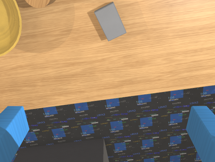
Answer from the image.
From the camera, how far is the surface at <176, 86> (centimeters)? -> 37.2 centimeters
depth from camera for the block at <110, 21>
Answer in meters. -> 0.296 meters
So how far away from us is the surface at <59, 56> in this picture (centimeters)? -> 34.3 centimeters
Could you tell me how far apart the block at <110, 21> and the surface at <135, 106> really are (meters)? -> 1.141 meters
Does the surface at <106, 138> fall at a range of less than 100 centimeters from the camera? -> No
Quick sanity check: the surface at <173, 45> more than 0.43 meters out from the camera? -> No
